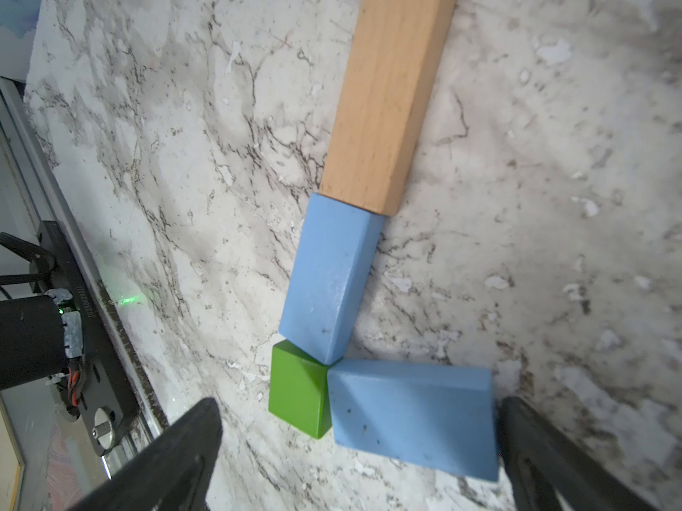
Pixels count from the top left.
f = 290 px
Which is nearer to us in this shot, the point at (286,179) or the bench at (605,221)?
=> the bench at (605,221)
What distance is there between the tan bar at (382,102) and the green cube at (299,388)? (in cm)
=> about 11.1 centimetres
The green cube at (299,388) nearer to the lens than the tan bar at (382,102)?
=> no
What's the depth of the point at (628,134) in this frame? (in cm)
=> about 7.7 centimetres
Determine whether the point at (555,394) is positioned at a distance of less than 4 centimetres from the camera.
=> no
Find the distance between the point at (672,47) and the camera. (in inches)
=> about 2.8 inches
